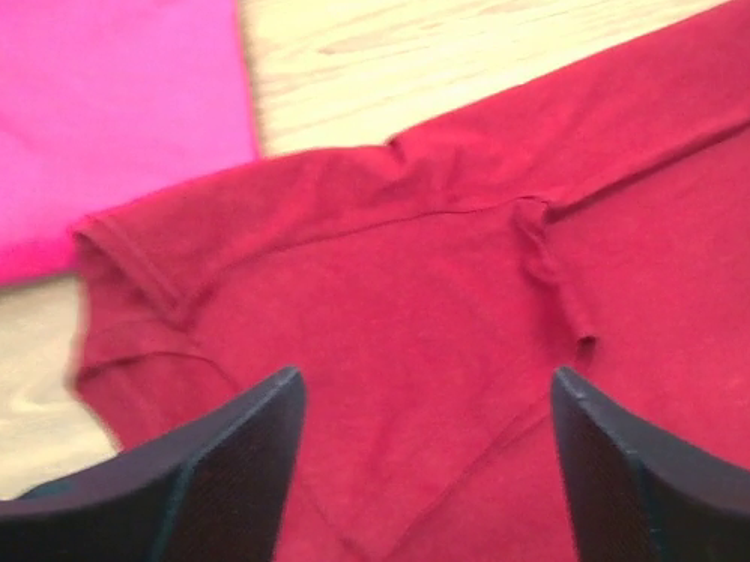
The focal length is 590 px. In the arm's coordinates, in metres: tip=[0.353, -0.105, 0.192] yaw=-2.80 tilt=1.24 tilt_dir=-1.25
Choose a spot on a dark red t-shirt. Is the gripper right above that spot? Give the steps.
Dark red t-shirt: at (680, 217)
Spot straight below the gripper: (419, 458)
Gap right in the image ≈ 0.158 m
Gap up in the image ≈ 0.145 m
Image right, in the arm's axes = (cos(yaw), sin(yaw)) = (cos(-2.80), sin(-2.80)) = (-0.942, -0.335)
Image up, in the arm's axes = (-sin(yaw), cos(yaw)) = (0.335, -0.942)
Move = gap right · image right + gap up · image up = 0.158 · (-0.942, -0.335) + 0.145 · (0.335, -0.942) = (-0.100, -0.190) m
Target = tip + move = (0.353, -0.105) + (-0.100, -0.190) = (0.253, -0.295) m
Distance to move = √((-0.100)² + (-0.190)²) = 0.215 m
Lined up (within 0.02 m)? 0.215 ≥ 0.02, so no
